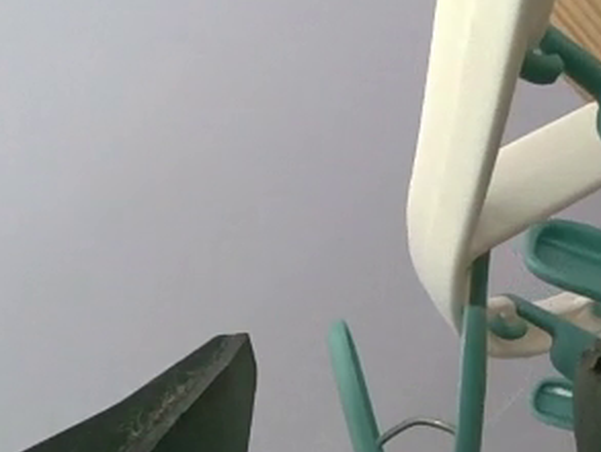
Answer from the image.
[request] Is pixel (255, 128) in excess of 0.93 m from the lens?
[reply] no
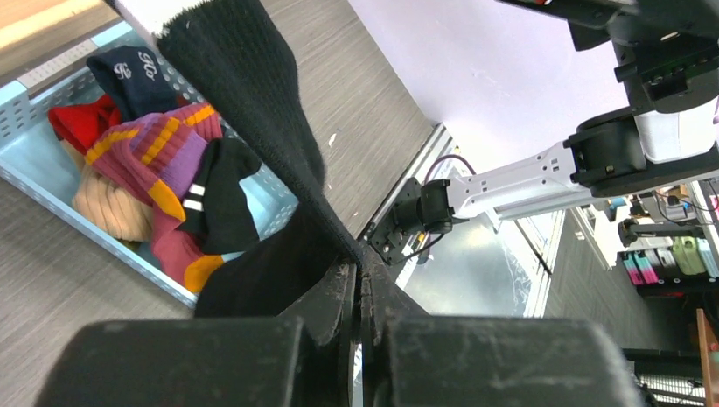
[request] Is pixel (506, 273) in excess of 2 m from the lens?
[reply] no
